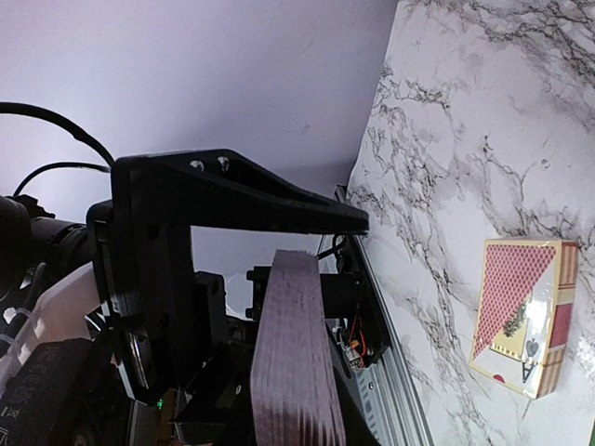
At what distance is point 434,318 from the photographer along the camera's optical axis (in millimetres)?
264

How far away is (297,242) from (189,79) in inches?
14.83

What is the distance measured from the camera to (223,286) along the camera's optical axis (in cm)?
17.0

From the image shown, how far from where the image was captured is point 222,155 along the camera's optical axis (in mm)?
135

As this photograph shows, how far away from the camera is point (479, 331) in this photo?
0.599 feet

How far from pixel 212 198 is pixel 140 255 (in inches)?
1.36

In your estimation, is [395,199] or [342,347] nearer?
[395,199]

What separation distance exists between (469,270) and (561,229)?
0.094 metres

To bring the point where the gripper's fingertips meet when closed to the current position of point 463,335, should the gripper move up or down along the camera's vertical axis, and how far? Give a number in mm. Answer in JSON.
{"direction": "down", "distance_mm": 41}

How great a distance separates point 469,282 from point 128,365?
239mm

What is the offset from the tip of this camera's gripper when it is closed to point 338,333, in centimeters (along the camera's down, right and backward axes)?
(12.5, 7.6, -38.6)

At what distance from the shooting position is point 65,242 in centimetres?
14.0

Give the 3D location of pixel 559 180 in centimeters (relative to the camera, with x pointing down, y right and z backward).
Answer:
(-2.4, 16.2, -14.5)

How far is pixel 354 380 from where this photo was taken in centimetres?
41.4

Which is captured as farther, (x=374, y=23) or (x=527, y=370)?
(x=374, y=23)

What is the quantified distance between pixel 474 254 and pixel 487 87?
5.27 inches

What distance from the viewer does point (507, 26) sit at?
175 mm

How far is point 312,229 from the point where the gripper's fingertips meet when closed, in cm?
5.0

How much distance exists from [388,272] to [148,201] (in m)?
0.322

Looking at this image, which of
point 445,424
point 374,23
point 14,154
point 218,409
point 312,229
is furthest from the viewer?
point 14,154

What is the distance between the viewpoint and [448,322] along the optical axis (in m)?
0.243

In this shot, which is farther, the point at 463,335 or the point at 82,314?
the point at 463,335

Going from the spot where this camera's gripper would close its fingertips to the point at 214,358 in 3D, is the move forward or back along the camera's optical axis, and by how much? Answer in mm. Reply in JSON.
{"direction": "forward", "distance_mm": 71}

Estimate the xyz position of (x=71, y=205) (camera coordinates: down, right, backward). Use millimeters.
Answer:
(-30, -430, -529)

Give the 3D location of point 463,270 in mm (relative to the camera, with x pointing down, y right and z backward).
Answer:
(41, 141, -233)

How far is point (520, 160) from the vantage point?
0.178 m

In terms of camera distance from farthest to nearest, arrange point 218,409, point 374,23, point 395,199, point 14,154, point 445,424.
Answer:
point 14,154
point 374,23
point 395,199
point 445,424
point 218,409
